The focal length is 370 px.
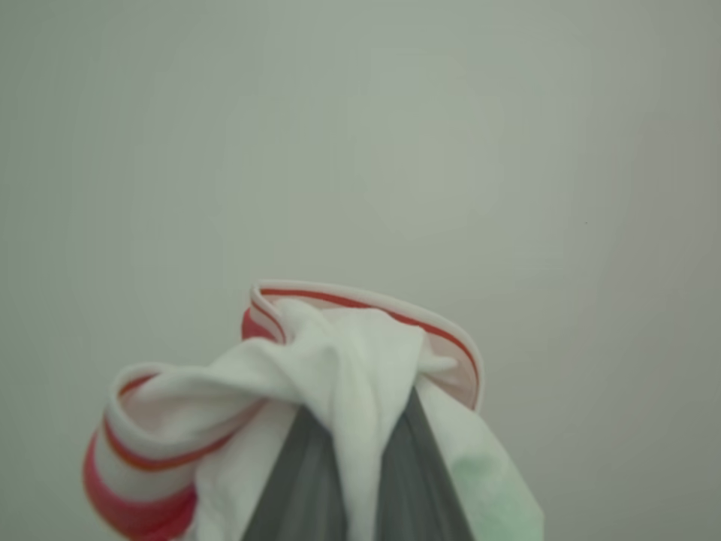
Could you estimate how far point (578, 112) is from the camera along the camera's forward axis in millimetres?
595

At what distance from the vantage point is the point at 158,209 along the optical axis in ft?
1.744

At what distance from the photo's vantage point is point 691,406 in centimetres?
55.0

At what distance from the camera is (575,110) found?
23.43 inches

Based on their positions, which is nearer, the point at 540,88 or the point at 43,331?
the point at 43,331

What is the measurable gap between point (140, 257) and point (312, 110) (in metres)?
0.326

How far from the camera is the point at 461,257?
1.831 ft

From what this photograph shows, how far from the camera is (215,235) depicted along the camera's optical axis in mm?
534

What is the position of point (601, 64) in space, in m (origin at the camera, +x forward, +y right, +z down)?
(0.607, 0.396, -0.341)

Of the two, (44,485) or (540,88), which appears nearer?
(44,485)

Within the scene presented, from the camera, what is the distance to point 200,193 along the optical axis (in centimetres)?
53.9

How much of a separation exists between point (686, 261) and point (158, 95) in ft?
2.823

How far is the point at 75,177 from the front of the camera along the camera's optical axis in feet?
1.726

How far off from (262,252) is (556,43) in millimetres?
579

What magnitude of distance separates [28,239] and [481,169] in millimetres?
661

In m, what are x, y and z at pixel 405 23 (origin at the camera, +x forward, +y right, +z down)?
(0.586, 0.069, -0.379)

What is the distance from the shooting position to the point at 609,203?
58.3cm

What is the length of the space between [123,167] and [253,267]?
0.231 meters

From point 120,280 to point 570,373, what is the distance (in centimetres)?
67.8

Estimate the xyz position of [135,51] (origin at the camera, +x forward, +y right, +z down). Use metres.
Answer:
(0.547, -0.324, -0.315)
